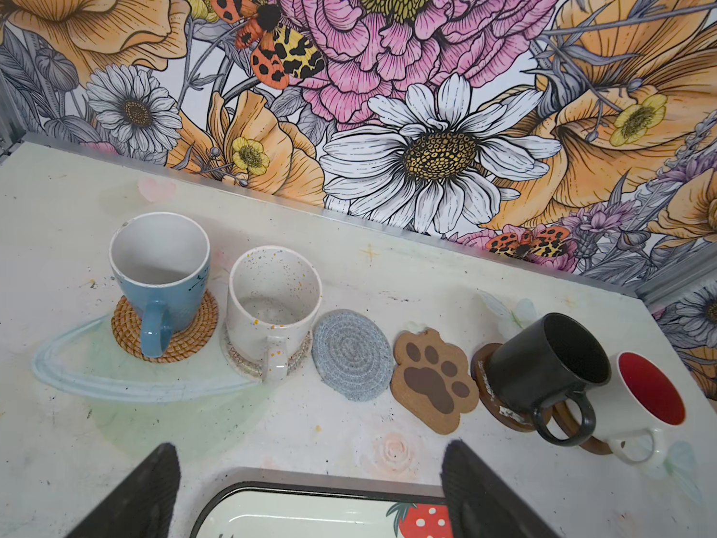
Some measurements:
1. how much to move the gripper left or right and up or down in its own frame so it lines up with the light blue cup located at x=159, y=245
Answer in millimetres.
left by 150 millimetres, down by 31 millimetres
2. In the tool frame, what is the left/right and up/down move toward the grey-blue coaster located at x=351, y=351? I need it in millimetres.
right by 52 millimetres, down by 166 millimetres
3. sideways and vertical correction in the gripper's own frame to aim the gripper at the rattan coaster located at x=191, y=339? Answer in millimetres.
left by 129 millimetres, down by 128 millimetres
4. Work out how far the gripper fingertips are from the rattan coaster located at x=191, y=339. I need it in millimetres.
294 millimetres
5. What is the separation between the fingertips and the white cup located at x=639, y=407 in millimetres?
450 millimetres
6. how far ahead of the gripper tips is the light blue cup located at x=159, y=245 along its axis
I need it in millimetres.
246 millimetres
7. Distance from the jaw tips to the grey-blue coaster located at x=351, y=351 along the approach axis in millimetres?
257 millimetres
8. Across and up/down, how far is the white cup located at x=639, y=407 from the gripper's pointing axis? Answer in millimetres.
right by 361 millimetres, down by 189 millimetres
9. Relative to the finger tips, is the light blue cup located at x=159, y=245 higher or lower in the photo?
higher
